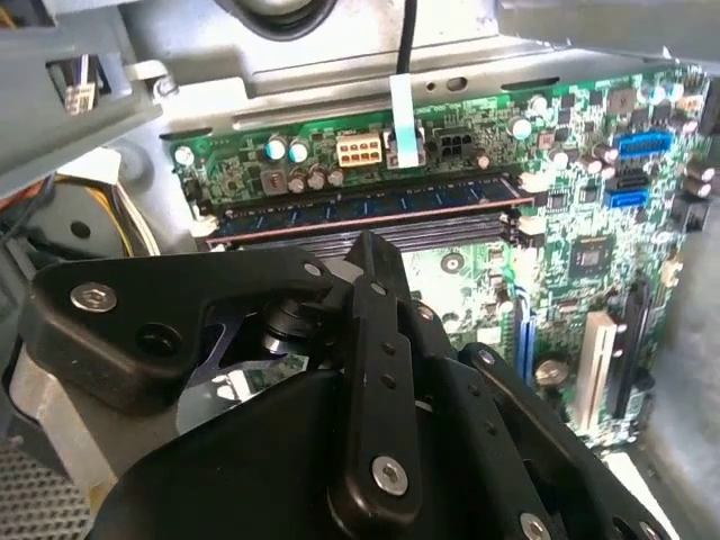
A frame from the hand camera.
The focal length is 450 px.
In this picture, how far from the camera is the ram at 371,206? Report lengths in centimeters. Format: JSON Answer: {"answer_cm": 19.0}
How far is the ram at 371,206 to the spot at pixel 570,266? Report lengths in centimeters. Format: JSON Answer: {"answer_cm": 11.7}
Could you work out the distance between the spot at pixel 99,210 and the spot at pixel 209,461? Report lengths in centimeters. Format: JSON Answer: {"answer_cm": 20.6}
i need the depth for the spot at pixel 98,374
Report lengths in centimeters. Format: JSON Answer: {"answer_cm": 6.4}
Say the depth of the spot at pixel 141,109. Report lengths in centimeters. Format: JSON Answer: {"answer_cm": 17.6}
